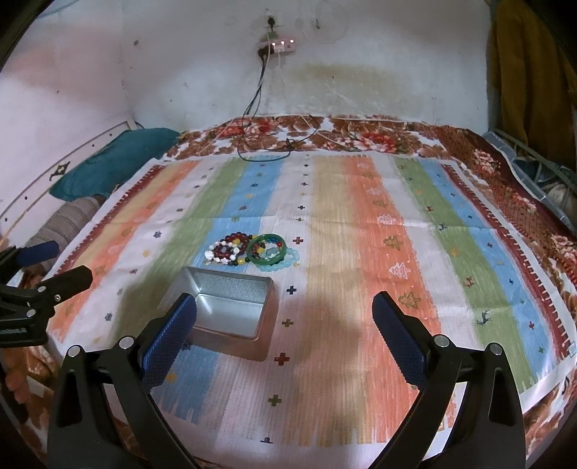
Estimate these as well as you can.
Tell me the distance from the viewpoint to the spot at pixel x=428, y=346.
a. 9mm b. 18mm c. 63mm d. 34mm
c.
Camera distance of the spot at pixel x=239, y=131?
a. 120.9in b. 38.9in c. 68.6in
b.
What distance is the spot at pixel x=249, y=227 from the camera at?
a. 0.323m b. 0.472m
b.
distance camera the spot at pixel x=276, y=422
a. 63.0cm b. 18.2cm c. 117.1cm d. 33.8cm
b.
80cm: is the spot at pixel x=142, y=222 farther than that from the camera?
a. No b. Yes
a.
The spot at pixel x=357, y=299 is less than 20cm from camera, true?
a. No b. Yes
a.
